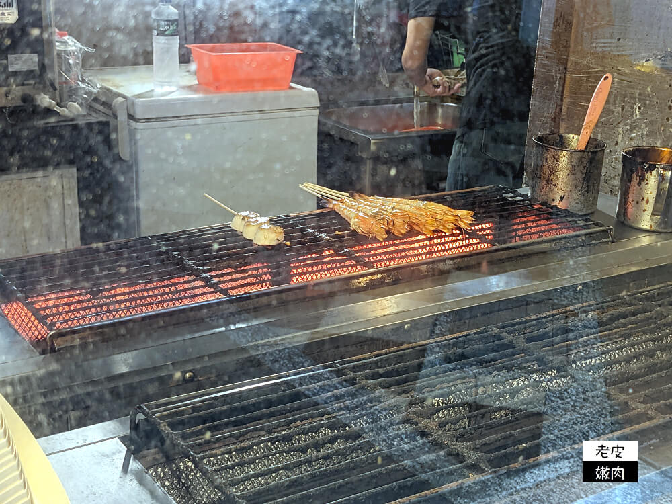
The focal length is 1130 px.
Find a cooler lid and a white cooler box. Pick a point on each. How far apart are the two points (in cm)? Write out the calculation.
Cooler lid: at (189, 95), depth ≈ 271.7 cm
White cooler box: at (210, 148), depth ≈ 277.3 cm
Gap across the image ≈ 13.1 cm
Depth gap = 277.3 - 271.7 = 5.6 cm
Straight-line distance = √(gap across the image² + depth gap²) = √(13.1² + 5.6²) = 14.2 cm
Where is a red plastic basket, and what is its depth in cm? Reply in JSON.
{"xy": [243, 65], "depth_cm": 275.2}
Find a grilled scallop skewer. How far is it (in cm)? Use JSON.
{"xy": [253, 226], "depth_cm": 191.4}
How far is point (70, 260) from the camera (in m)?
1.828
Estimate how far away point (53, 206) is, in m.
2.629
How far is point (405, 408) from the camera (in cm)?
154.3
